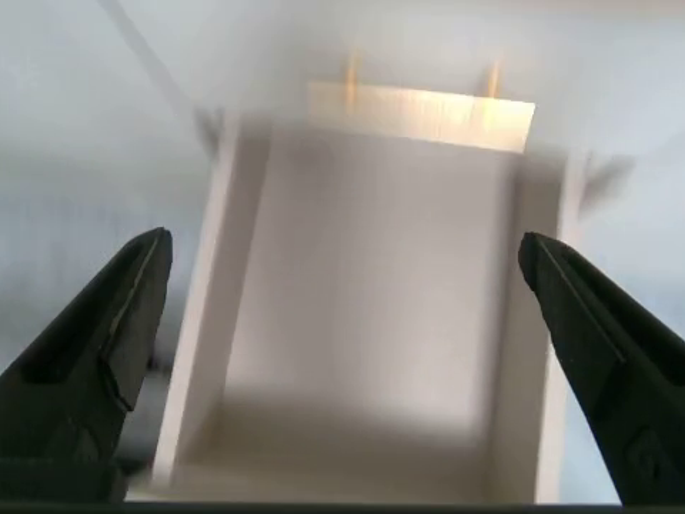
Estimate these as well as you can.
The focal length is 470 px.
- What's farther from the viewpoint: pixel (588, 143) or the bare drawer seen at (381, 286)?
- The bare drawer seen at (381, 286)
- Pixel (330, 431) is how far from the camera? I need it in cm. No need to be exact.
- ~57 centimetres
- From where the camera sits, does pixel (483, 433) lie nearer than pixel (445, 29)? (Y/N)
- N
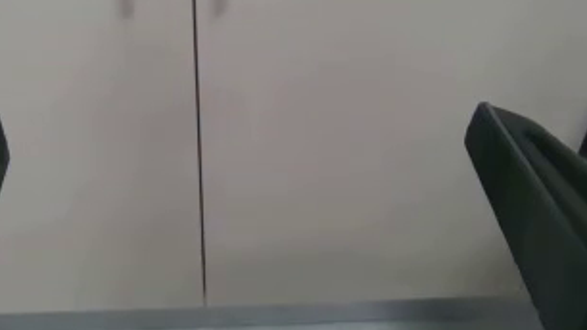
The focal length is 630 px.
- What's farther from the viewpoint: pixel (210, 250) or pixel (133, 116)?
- Pixel (210, 250)
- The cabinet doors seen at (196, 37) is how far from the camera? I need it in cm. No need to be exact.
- ~57 centimetres
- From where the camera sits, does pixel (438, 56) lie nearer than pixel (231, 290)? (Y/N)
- Y
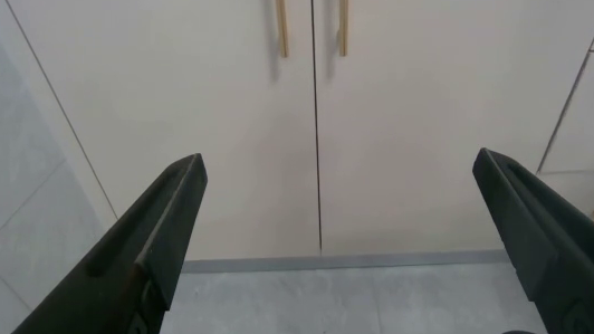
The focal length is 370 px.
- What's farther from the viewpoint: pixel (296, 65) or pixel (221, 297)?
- Pixel (221, 297)
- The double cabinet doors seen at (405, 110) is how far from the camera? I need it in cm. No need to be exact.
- ~58 centimetres
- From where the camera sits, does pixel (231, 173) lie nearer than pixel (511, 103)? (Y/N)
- N
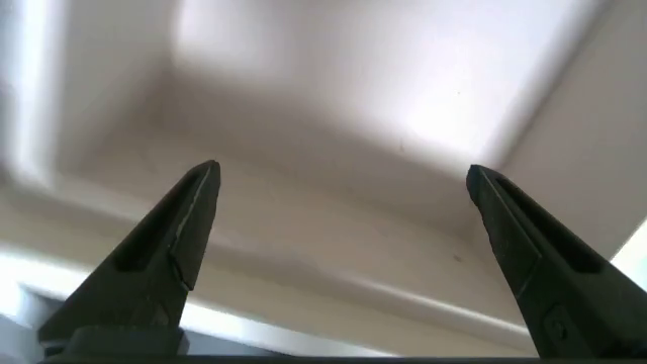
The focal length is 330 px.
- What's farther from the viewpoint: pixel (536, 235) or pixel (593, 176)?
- Pixel (593, 176)
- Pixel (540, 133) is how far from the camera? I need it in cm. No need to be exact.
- ~28 centimetres
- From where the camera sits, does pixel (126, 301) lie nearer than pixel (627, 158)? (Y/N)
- Y
